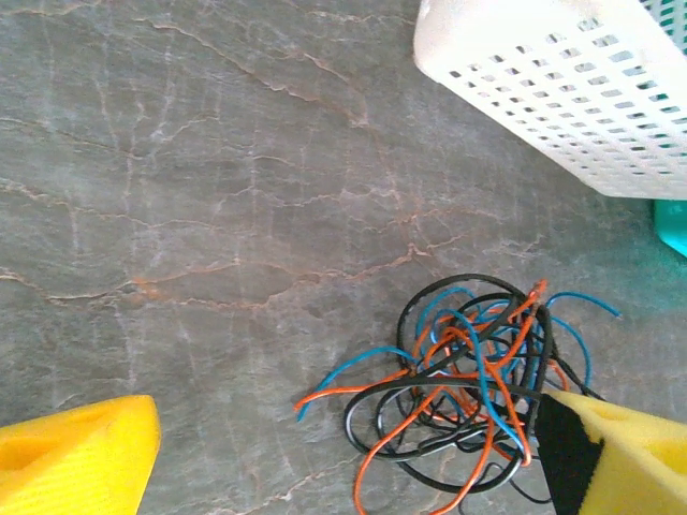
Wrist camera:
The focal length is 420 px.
Depth difference? the white basket @ <557, 87> vs. the point at <623, 468>. A rough figure will do. -> Around 5 inches
What's the distance to the point at <582, 467> from the camera position? A rough figure will do. -> Around 3 inches
What's the distance from my viewpoint to the point at <622, 300>? A rough figure will do. -> Around 12 inches
Can you tell if the point at <128, 250> is more than 9 inches away from the camera? Return a boolean. -> False
If you measured straight from the white basket @ <557, 87> to the point at <622, 300> with a ruler, what would you get? A rough figure will do. -> Around 8 inches
Next, the distance between the point at <623, 468> and the point at <136, 68>. A rough figure will do. -> Around 7 inches
